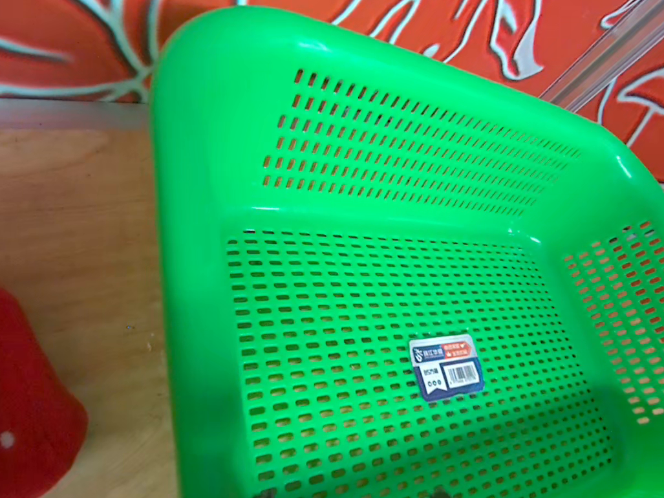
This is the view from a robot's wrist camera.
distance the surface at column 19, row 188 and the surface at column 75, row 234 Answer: 3.1 centimeters
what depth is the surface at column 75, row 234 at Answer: 20.3 centimeters
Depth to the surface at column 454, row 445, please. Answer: 23.6 centimeters
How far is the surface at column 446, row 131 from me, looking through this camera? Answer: 24.8 centimeters
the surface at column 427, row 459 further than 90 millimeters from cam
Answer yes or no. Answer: Yes
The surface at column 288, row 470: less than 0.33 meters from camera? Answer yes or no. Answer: Yes
